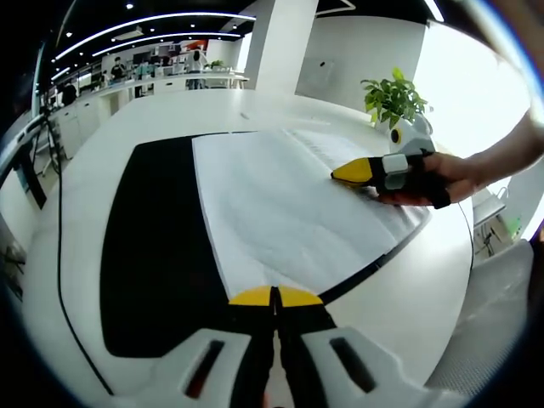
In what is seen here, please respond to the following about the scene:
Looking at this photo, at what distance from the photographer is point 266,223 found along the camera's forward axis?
0.17m

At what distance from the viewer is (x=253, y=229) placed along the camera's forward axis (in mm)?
162

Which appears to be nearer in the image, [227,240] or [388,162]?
[227,240]

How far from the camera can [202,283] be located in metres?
0.12

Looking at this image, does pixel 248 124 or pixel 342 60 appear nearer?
pixel 248 124

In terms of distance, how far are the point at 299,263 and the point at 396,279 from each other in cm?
11.4

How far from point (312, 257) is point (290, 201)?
2.74 inches

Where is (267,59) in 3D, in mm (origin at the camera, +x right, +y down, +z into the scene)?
(-108, -2150, 2039)

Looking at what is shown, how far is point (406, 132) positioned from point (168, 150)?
0.37 meters

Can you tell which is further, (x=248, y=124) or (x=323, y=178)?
(x=248, y=124)

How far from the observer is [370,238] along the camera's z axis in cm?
17.4

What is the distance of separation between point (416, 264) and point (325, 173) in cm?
18.4

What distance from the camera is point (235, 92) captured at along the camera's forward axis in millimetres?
743

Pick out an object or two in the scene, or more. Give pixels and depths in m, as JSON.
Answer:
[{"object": "potted plant", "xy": [393, 97], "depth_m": 0.585}, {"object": "blank page", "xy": [272, 213], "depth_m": 0.181}]

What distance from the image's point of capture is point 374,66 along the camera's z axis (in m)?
1.79

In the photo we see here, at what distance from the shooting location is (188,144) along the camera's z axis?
10.54 inches

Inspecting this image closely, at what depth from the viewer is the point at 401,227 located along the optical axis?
19.5 centimetres

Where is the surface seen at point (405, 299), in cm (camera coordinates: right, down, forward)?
(13.6, 9.9, 12.8)
